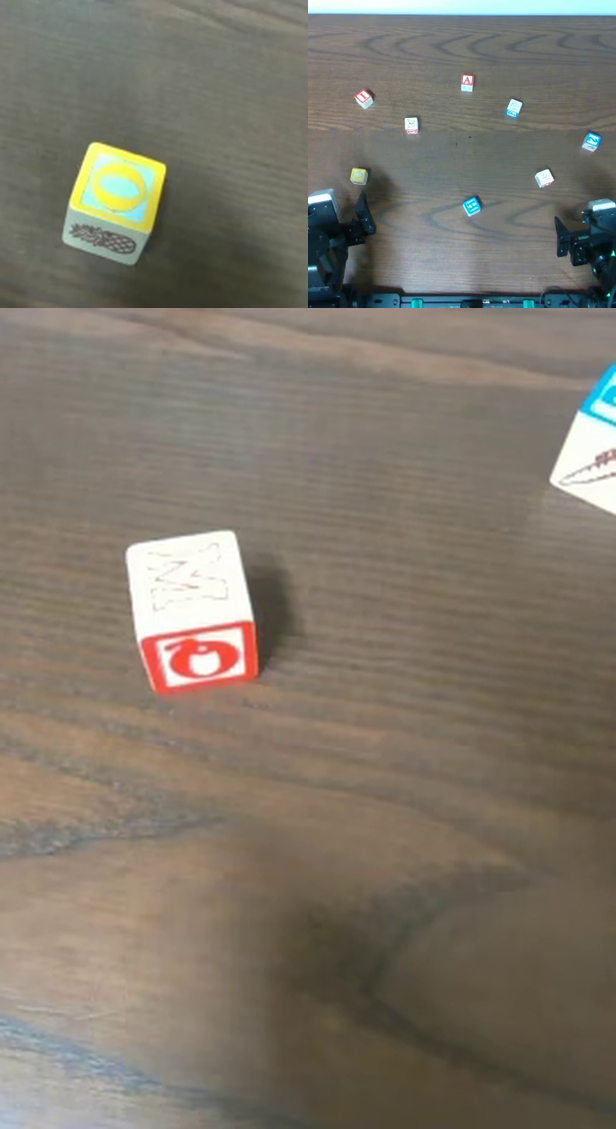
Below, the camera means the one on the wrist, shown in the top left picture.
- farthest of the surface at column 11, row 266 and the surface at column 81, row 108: the surface at column 81, row 108
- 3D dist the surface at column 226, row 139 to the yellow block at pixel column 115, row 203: 0.08 meters
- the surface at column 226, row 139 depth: 0.27 meters
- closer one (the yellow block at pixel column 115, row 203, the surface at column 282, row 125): the yellow block at pixel column 115, row 203
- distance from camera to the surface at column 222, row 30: 0.31 meters
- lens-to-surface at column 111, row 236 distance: 0.21 meters
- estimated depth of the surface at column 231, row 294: 0.23 meters
